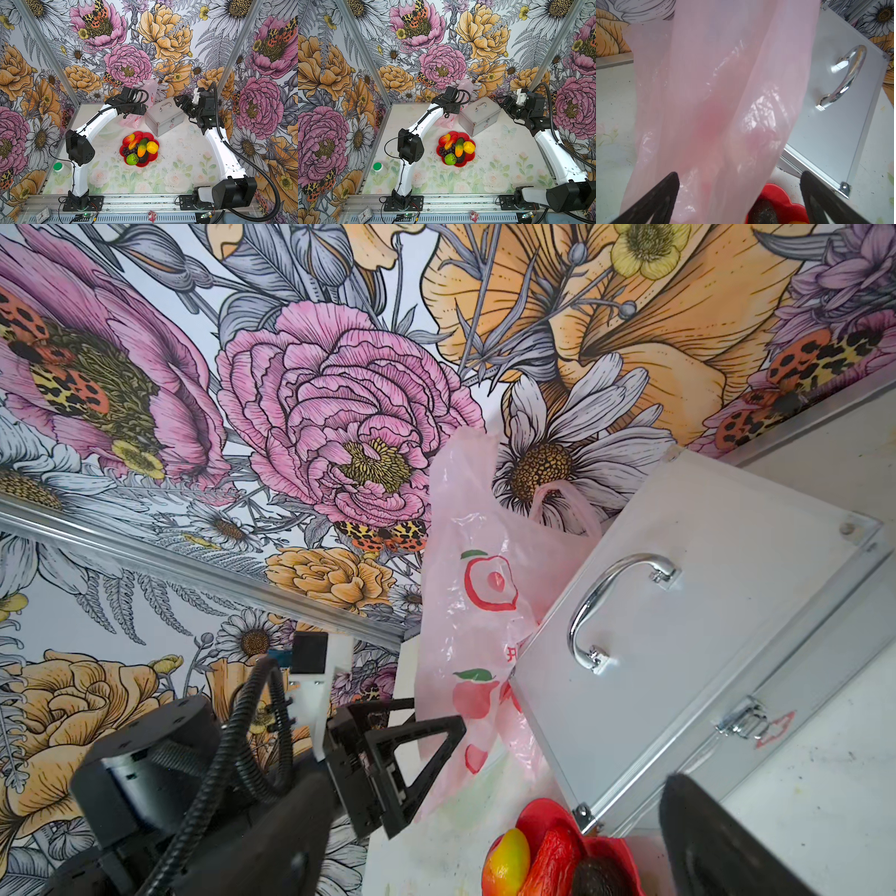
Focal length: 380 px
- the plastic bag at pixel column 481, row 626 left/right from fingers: Left 1.8 centimeters
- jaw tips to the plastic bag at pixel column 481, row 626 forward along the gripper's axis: 25.2 centimeters
